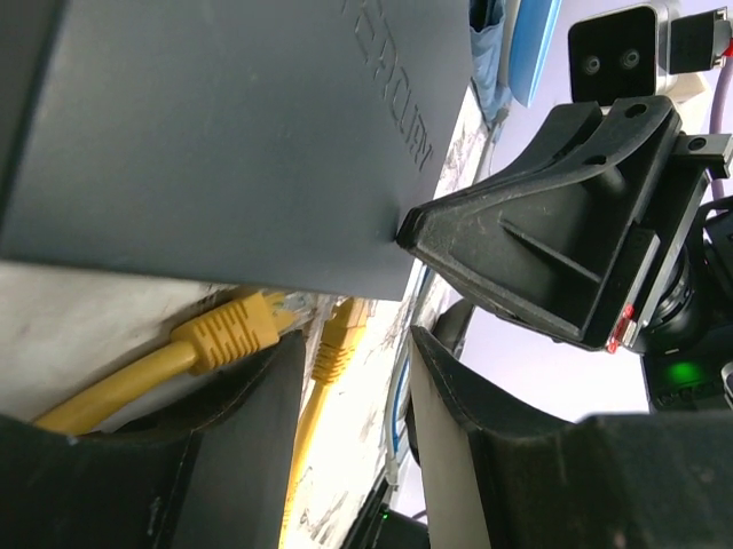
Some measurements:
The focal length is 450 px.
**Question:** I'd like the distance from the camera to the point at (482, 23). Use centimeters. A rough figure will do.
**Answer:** 25 cm

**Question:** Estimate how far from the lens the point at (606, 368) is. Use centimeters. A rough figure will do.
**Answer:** 67 cm

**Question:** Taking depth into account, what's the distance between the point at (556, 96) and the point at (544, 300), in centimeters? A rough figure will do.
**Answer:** 56 cm

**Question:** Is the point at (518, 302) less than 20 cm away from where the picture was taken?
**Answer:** yes

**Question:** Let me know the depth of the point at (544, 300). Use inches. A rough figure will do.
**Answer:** 7 in

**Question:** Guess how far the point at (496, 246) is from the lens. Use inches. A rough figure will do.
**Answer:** 6 in

